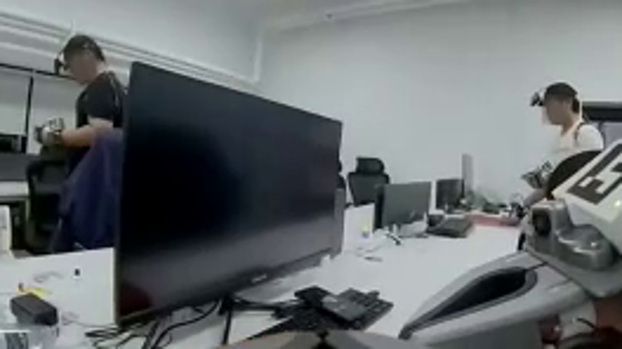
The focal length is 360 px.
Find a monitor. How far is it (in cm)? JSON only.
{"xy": [232, 199], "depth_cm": 62.2}
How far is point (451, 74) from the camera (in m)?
3.49
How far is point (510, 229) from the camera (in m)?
1.95
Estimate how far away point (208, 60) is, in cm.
410.8
